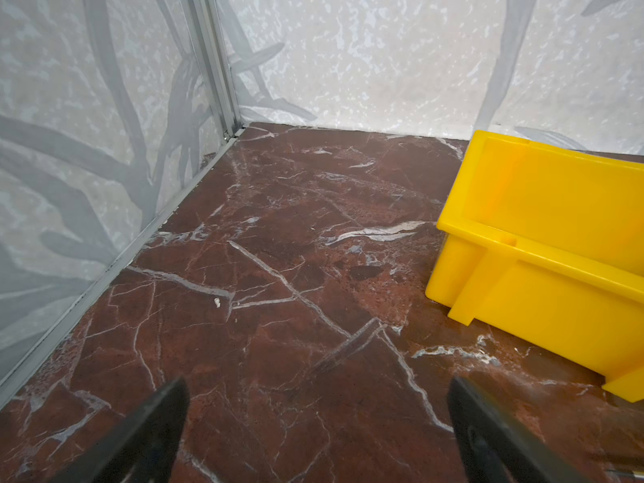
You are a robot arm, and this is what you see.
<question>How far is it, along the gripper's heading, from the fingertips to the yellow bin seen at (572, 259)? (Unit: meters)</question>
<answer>Around 0.049m to go.</answer>
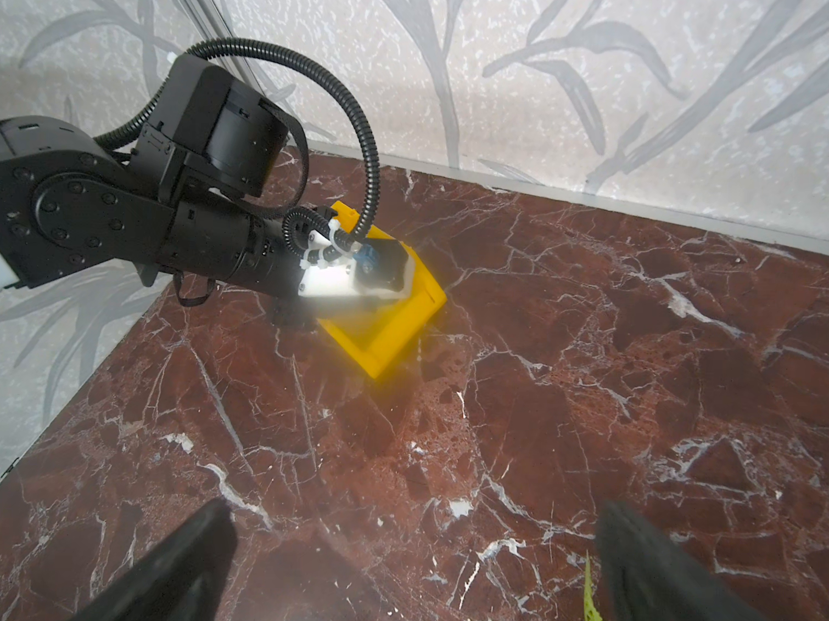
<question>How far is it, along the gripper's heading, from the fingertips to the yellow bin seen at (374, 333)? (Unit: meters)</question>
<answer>Around 0.287m to go.</answer>
